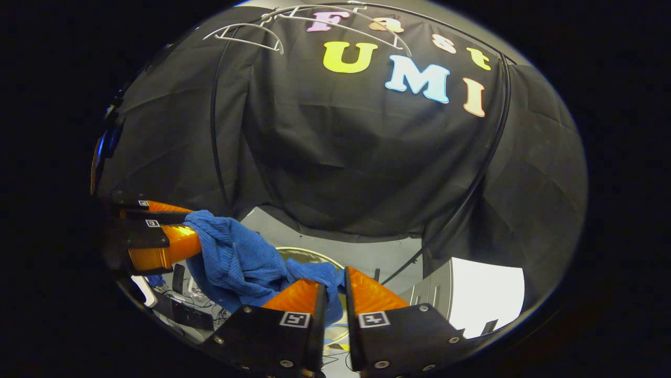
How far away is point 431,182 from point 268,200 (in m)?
1.143

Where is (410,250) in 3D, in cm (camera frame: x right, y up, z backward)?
(59.0, -52.0, -117.3)

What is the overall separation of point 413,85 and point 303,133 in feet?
2.225

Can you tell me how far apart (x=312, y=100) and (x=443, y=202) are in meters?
1.081

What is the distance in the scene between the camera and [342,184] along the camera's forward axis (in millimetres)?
1004

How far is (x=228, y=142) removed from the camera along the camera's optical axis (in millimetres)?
859

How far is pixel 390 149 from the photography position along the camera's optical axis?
2.750ft

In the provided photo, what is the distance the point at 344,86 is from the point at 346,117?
0.198 meters

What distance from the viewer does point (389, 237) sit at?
1227 millimetres

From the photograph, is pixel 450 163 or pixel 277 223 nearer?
pixel 450 163

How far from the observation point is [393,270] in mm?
1037

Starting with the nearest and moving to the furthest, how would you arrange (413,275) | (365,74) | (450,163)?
(365,74)
(450,163)
(413,275)

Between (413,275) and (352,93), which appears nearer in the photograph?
(352,93)

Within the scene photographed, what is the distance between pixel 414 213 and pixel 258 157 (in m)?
1.131

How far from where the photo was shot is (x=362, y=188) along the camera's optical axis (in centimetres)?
99.9

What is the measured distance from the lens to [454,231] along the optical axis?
3.133ft

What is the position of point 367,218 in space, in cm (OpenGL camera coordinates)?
(21.1, -20.0, -113.0)

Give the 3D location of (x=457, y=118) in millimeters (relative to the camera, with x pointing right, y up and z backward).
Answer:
(664, 463, -651)

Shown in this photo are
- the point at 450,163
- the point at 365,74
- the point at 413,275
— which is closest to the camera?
the point at 365,74

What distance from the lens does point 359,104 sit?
74.8 cm

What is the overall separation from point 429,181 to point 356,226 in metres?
0.618

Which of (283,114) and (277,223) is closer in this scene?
(283,114)

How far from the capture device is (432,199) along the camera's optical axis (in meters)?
0.983
